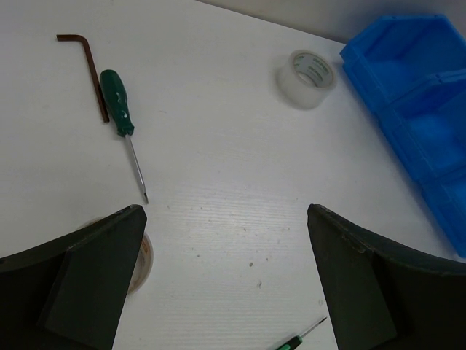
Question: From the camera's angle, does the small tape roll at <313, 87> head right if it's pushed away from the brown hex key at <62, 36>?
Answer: yes

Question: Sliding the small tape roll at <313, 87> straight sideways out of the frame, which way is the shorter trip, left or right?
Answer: right

